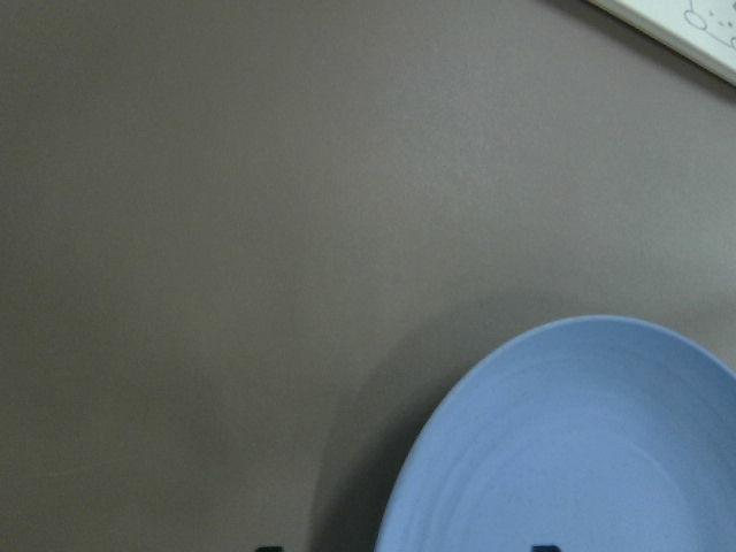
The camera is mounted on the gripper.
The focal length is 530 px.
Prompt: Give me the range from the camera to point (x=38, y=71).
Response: 19.9 cm

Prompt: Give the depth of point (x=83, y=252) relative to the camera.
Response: 18.9 cm

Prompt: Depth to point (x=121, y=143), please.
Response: 20.3 cm

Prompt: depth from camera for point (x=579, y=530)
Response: 22.6 cm

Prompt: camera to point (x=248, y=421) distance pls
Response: 19.4 cm

